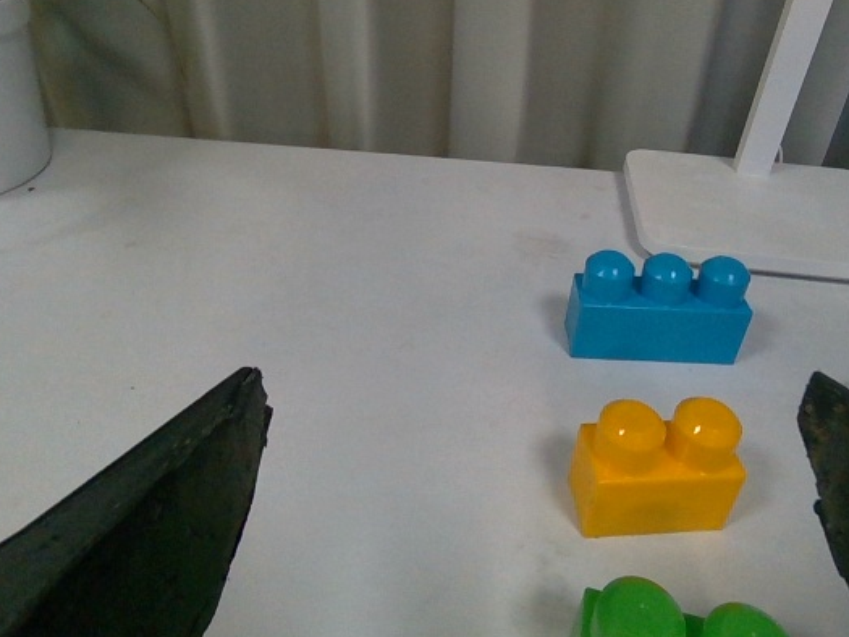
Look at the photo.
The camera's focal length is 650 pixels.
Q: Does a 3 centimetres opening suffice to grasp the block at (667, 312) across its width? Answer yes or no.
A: No.
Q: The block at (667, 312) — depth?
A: 35.4 centimetres.
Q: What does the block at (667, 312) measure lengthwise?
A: 10.0 centimetres.
